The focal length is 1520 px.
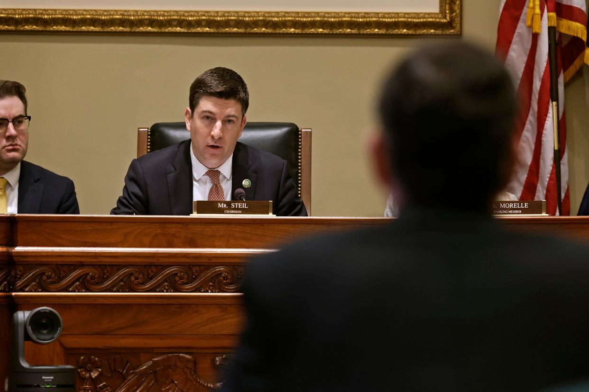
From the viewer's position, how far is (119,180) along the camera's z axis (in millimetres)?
9055

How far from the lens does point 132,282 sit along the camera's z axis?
4398mm

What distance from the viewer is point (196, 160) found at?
6883 millimetres

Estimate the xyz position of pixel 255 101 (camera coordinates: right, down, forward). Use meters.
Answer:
(-0.23, -0.57, 9.10)

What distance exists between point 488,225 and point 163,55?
739 cm

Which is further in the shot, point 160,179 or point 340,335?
point 160,179

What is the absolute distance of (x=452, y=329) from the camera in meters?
1.64

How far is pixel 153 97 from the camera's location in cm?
905

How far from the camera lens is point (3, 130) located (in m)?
7.05

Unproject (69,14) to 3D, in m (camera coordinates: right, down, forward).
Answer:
(-1.32, -1.06, 8.89)

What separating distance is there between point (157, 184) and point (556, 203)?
2733 millimetres

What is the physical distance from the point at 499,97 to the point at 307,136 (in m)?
5.65

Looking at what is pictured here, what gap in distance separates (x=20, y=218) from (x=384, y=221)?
107cm

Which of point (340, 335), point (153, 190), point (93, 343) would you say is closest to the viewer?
point (340, 335)

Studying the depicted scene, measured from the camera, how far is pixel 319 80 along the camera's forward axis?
9.11 metres

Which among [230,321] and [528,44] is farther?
[528,44]

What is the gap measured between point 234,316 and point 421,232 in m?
2.69

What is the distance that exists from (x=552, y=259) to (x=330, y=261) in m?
0.25

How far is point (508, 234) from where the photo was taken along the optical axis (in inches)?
69.1

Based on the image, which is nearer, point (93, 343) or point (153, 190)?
point (93, 343)

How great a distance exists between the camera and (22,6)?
892 centimetres

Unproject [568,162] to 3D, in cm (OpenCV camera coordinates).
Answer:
(165, -20, 912)

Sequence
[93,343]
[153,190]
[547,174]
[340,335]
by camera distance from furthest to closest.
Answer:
[547,174] → [153,190] → [93,343] → [340,335]
